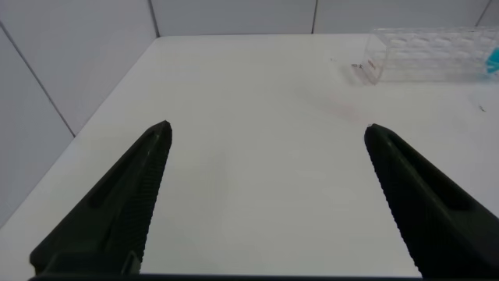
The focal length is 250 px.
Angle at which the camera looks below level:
44°
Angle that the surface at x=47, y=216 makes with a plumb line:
90°
